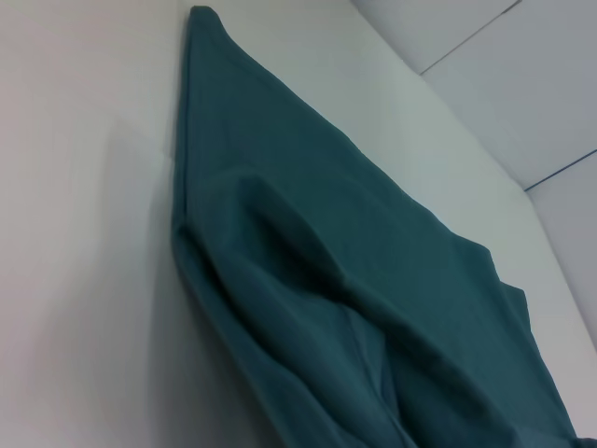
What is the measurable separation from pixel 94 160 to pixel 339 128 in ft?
0.99

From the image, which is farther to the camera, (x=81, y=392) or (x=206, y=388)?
(x=206, y=388)

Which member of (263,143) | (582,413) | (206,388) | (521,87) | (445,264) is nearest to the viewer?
(206,388)

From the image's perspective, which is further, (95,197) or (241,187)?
(241,187)

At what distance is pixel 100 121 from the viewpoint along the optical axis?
291mm

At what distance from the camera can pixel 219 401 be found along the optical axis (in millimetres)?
255

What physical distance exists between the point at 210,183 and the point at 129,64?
8.6cm

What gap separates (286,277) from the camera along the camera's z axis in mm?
340

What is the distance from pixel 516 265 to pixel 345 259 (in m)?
0.46

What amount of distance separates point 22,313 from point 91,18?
0.20 meters

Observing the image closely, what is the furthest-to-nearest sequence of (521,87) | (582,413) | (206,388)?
(521,87), (582,413), (206,388)

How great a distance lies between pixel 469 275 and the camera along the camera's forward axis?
595 mm

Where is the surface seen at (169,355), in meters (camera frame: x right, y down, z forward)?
(-0.053, 0.055, 0.248)

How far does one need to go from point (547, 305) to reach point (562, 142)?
367 mm

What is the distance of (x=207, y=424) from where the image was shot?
0.24 meters

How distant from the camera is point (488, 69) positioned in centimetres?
90.4

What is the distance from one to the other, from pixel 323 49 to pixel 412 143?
16.7cm

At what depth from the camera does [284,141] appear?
0.43 meters

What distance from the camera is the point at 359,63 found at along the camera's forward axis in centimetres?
69.1

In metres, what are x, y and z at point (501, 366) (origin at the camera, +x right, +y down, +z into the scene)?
(0.193, 0.128, 0.529)

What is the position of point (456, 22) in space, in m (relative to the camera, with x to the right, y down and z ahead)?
(0.242, -0.302, 0.844)

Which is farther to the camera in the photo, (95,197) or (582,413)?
(582,413)

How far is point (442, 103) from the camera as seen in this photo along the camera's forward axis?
937 mm
